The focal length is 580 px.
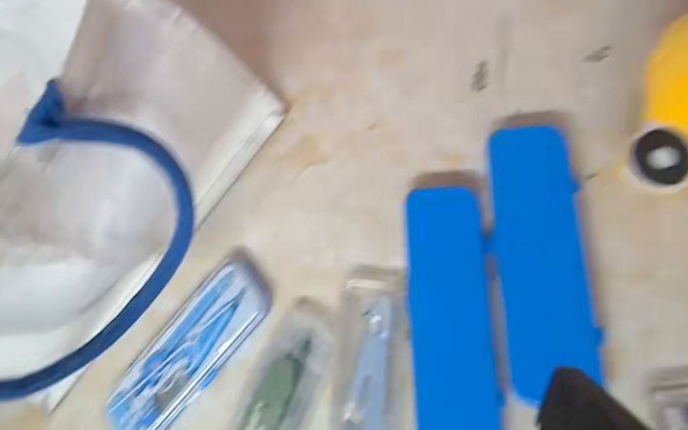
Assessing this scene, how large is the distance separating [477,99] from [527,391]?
183 mm

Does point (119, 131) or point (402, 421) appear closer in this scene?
point (119, 131)

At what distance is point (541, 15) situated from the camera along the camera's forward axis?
44.8cm

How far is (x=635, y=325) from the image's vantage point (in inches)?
15.48

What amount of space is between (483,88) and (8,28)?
1.164 feet

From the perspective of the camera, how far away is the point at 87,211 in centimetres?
34.1

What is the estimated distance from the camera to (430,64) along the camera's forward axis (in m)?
0.462

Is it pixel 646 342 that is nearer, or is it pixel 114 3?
pixel 114 3

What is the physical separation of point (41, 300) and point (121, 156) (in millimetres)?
103

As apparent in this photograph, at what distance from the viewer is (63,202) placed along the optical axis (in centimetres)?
31.9

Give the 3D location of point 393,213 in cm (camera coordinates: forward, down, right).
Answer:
(44.5, -0.4, 3.3)

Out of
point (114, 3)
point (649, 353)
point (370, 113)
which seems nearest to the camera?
point (114, 3)

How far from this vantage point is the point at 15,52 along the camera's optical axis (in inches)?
15.11

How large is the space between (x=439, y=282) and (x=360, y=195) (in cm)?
8.3

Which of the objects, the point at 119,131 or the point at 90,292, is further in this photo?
the point at 90,292

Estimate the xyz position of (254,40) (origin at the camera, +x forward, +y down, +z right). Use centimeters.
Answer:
(51.5, -15.0, -8.2)

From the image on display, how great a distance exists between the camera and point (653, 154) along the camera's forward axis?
355 millimetres

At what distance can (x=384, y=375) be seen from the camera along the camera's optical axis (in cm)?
42.5

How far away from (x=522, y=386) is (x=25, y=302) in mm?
302

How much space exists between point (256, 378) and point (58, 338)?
0.145 meters

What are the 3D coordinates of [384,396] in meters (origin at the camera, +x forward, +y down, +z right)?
(0.422, 0.108, 0.022)

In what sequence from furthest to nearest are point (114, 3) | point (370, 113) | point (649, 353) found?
1. point (370, 113)
2. point (649, 353)
3. point (114, 3)

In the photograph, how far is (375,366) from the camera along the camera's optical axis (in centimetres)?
42.7
